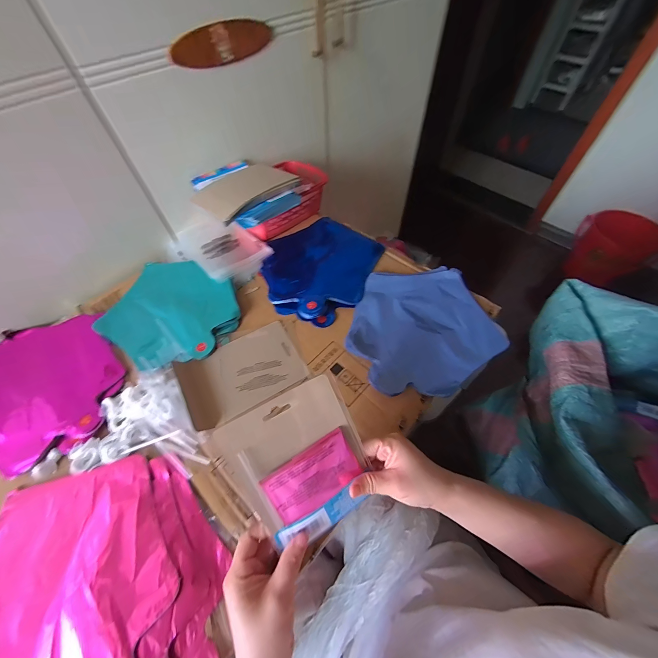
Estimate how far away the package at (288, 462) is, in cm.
27.5
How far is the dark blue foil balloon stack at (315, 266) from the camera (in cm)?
54.9
